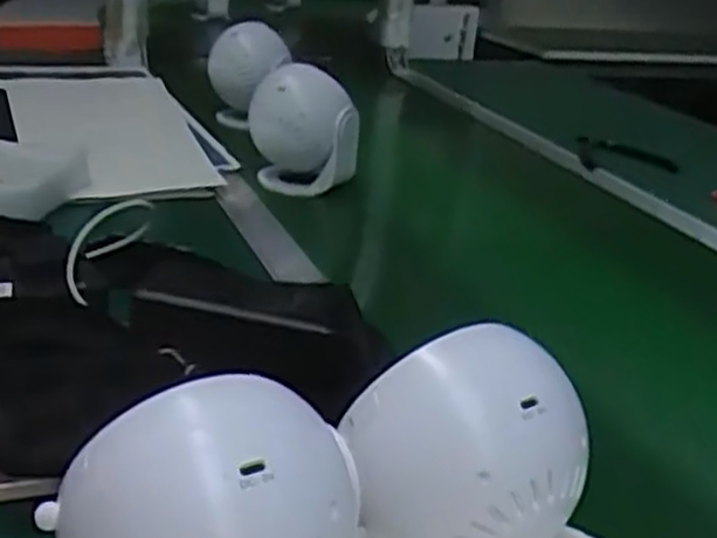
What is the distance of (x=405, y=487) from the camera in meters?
0.351

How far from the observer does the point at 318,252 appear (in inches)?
41.51

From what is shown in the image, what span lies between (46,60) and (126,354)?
0.933 m

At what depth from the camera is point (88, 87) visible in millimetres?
1260

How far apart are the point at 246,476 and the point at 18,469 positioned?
191 millimetres

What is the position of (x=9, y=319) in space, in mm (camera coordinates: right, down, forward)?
(-210, 31, 524)

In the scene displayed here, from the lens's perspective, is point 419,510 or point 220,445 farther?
point 419,510

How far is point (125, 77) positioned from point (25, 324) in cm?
84.6

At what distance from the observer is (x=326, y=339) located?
527 millimetres

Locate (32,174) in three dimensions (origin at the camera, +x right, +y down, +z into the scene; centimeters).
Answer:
(-30.1, -8.7, 80.6)

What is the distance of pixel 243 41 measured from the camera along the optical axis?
112.5 centimetres

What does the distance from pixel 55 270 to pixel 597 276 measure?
1.154m

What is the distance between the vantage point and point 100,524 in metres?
0.299

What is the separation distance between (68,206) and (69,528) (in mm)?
513

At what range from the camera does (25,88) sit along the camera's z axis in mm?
1245

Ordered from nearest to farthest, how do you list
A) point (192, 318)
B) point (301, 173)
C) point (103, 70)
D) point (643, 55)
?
point (192, 318) < point (301, 173) < point (103, 70) < point (643, 55)

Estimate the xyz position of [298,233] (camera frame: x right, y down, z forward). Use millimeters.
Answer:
(-67, -40, 985)

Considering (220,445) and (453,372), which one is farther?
(453,372)

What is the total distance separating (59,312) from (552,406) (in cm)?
31.6

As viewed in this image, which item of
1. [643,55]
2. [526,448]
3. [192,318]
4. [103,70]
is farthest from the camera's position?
[643,55]

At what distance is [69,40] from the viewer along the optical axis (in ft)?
4.558

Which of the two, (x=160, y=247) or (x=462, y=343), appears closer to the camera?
(x=462, y=343)

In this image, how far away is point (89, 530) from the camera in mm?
302
